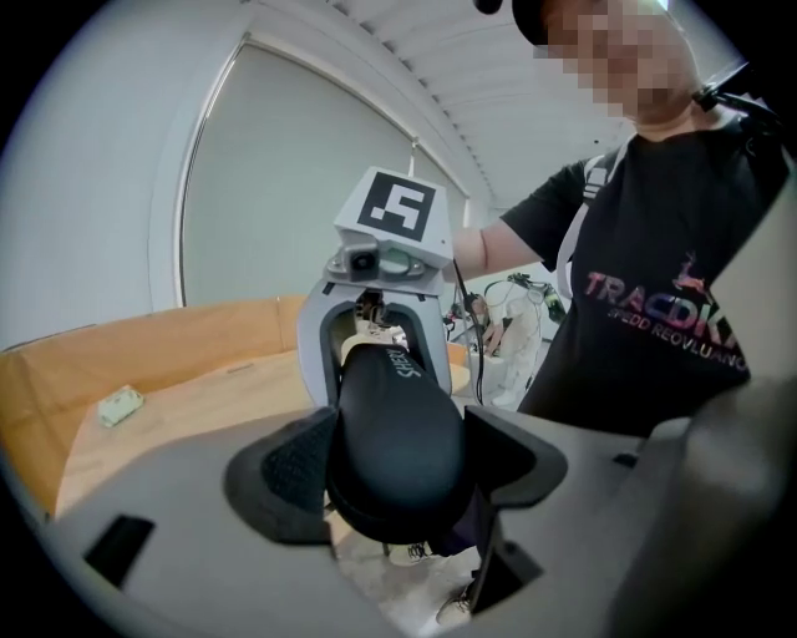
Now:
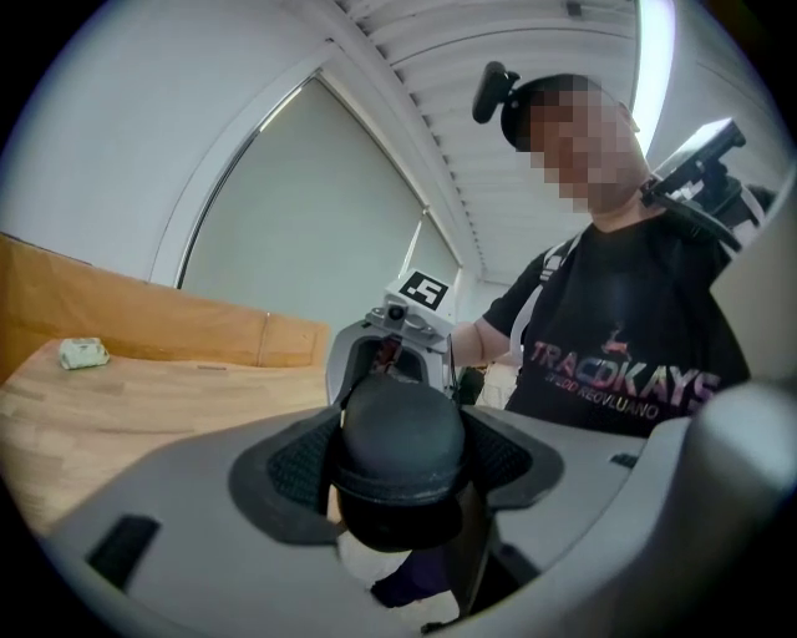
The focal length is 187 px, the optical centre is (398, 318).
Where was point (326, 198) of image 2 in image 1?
[302, 160]
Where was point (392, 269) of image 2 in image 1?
hidden
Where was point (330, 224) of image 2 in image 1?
[314, 186]
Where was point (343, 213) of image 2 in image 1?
[324, 170]
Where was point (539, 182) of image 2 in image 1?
[537, 91]
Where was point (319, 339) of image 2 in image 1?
hidden
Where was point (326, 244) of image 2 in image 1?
[316, 208]
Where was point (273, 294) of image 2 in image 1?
[277, 276]
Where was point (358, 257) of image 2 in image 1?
hidden
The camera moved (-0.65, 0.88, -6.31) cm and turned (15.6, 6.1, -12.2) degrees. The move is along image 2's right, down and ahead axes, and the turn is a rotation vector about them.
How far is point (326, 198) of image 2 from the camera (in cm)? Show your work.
Same point in image 1: (302, 160)
Lens distortion: too large to triangulate
Depth ~ 110.1 cm
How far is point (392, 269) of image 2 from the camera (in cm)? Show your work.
Same point in image 1: hidden, so can't triangulate
Depth ~ 188.1 cm
